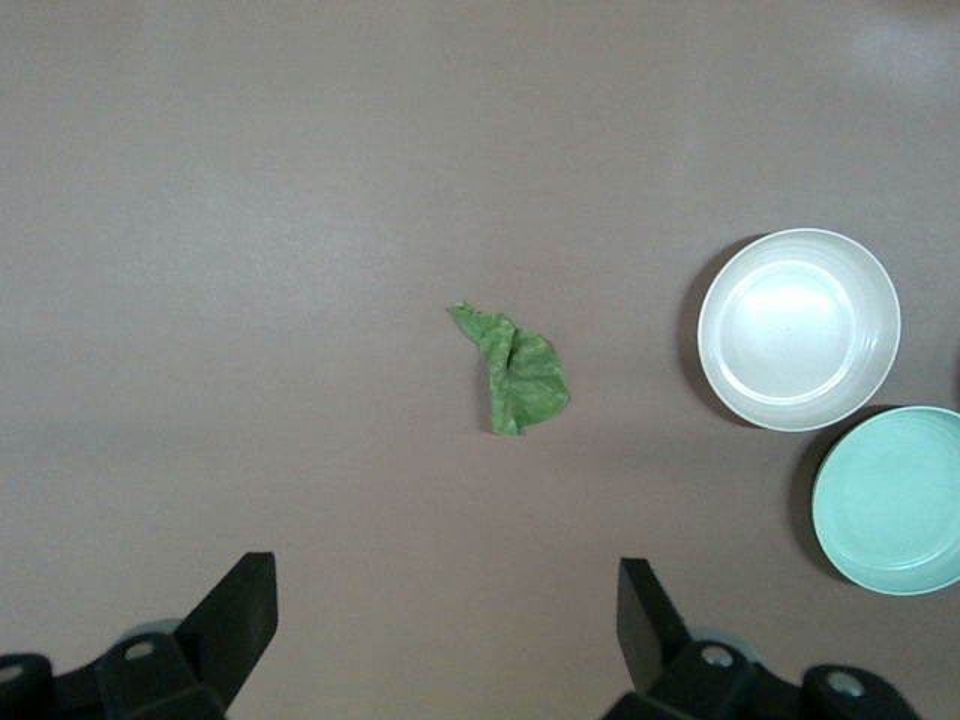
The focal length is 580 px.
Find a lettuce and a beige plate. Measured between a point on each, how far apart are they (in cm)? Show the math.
Lettuce: at (513, 371), depth ≈ 58.0 cm
Beige plate: at (798, 332), depth ≈ 58.1 cm
Offset in the image plane ≈ 28.9 cm
Depth offset = 58.1 − 58.0 = 0.1 cm
Distance = √(offset in the image plane² + depth offset²) = √(28.9² + 0.1²) = 28.9 cm
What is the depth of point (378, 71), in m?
0.559
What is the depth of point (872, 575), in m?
0.604
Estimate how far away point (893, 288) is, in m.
0.557
